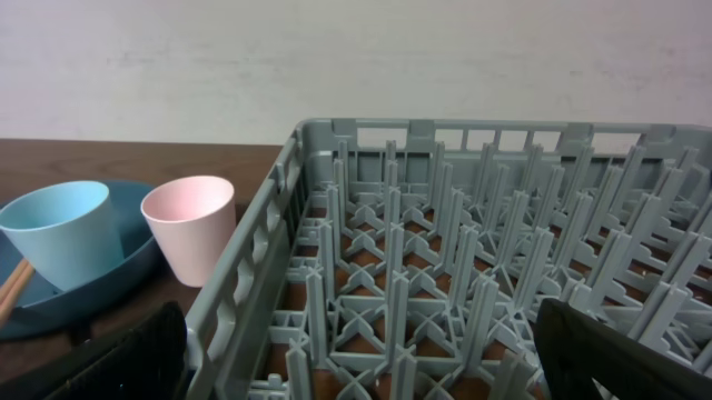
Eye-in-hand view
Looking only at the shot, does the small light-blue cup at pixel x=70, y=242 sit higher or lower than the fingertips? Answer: higher
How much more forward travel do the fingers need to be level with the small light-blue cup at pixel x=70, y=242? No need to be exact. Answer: 166 millimeters
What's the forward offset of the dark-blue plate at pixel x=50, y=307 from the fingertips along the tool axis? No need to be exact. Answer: 131 millimeters
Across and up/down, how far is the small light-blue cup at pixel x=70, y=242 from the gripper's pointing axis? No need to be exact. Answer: 221 millimeters left, then 76 millimeters down
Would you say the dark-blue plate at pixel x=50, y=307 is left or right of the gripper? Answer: left
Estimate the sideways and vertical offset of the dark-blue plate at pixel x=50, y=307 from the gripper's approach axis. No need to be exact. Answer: 222 millimeters left, then 110 millimeters down
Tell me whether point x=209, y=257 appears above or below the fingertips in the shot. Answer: above
